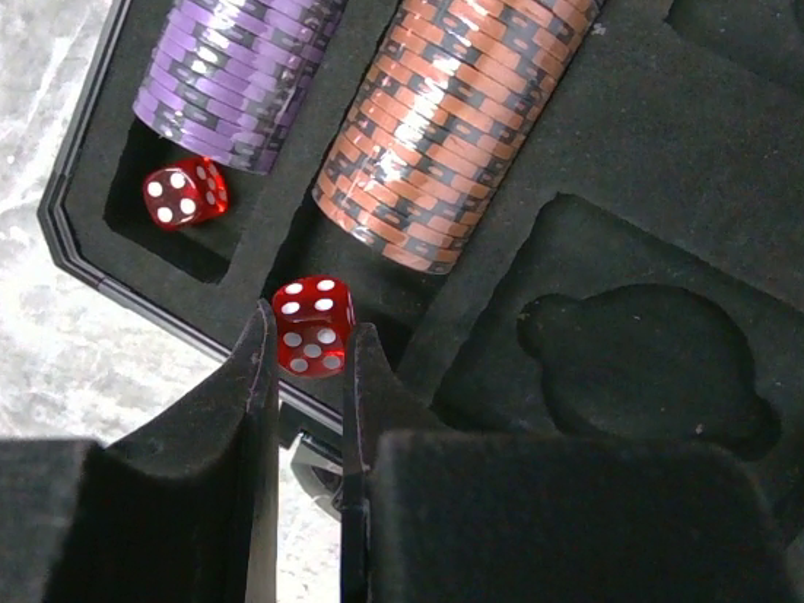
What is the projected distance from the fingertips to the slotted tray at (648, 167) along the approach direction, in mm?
23

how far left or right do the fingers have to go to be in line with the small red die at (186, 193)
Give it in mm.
left 38

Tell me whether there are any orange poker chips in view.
Yes, there is a row of orange poker chips.

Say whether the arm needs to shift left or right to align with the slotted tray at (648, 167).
right

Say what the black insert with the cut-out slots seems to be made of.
It seems to be made of black foam.

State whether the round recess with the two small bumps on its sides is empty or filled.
Empty

